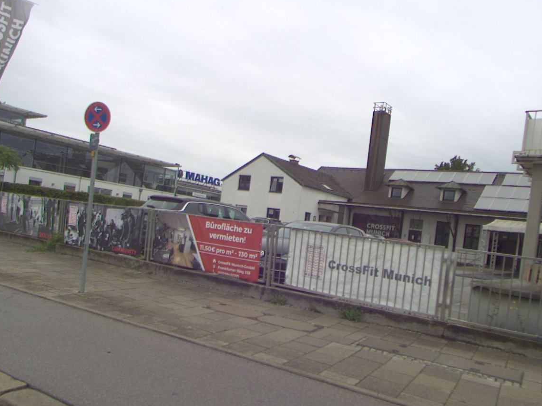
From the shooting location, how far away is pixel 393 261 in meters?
6.80

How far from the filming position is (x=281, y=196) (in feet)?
138

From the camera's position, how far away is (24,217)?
1154 centimetres

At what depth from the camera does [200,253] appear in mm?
8582

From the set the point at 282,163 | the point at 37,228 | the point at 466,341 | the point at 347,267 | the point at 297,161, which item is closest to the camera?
the point at 466,341

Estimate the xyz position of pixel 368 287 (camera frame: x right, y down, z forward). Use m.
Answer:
(1.45, 1.21, 6.94)

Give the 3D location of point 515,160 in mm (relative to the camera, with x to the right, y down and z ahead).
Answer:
(5377, -900, 10509)

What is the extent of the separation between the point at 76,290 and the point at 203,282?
7.26ft

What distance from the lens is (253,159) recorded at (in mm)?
44062

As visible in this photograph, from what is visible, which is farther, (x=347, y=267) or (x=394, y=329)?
(x=347, y=267)

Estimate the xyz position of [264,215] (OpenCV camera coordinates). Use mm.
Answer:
(-575, 1127, 42850)

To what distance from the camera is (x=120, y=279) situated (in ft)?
28.0

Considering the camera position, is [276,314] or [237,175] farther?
[237,175]

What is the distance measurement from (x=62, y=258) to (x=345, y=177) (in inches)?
1761

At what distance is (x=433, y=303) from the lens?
21.4 feet

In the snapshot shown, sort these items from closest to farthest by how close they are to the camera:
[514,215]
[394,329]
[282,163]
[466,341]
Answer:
[466,341] < [394,329] < [514,215] < [282,163]

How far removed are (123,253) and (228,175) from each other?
36.2 metres

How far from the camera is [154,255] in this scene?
9110mm

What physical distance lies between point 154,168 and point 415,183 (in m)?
32.4

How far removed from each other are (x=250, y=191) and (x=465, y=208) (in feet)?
62.8

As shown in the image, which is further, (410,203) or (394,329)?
(410,203)

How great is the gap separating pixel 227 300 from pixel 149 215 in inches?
108

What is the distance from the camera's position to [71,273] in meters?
8.43
